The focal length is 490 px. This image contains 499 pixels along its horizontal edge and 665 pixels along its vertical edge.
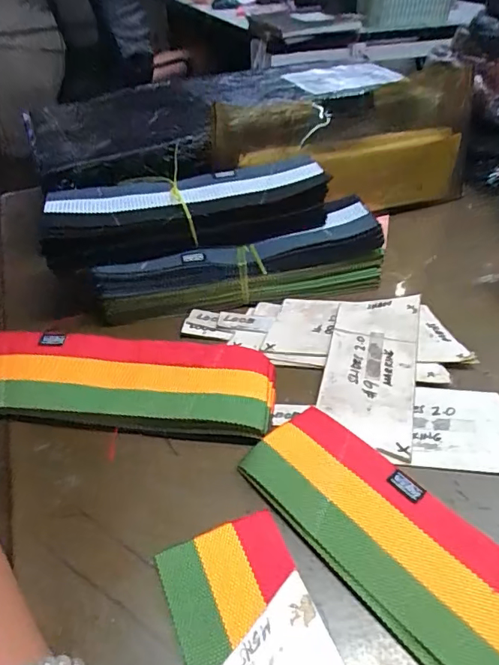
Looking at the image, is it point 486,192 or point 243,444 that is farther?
point 486,192

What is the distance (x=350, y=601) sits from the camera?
0.289 m

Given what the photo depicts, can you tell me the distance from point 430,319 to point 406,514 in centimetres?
21.1

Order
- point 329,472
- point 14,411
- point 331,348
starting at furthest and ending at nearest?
1. point 331,348
2. point 14,411
3. point 329,472

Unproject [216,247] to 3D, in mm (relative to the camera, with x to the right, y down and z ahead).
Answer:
(-32, -82, 472)

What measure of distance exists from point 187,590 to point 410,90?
0.617m

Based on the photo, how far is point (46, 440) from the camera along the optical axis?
15.08 inches

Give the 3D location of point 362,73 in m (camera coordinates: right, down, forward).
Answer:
(0.159, -0.363, 0.682)

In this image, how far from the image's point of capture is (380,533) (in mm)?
309

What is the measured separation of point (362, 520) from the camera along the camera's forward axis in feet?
1.037

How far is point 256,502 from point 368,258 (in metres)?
0.277

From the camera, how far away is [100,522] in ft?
1.098

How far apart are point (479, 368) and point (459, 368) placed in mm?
17

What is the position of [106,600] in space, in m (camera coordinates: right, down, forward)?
(-0.086, 0.162, 0.295)

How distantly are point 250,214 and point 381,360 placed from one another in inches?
7.18

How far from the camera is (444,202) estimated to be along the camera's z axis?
672mm

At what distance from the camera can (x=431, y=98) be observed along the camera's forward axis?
1.963 ft

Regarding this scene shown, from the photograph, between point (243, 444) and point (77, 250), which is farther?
point (77, 250)

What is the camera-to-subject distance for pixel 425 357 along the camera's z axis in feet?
1.413

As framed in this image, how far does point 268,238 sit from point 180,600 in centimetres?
31.9

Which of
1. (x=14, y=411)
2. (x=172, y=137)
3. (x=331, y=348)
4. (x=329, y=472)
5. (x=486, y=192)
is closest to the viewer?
(x=329, y=472)

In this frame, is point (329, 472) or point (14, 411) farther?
point (14, 411)

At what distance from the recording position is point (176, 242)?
0.462 metres
